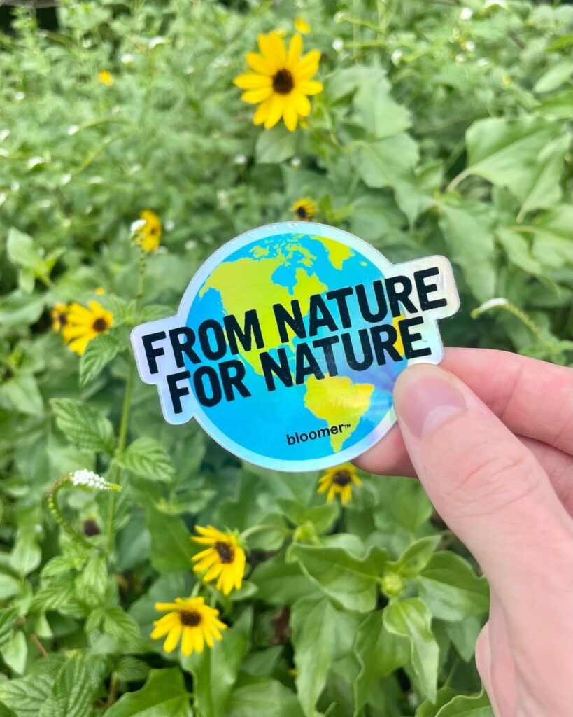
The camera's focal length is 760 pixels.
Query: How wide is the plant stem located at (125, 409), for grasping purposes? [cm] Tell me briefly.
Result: I'd say 0.4 centimeters.
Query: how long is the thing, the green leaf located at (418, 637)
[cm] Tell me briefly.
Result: 5.7 centimeters or so.
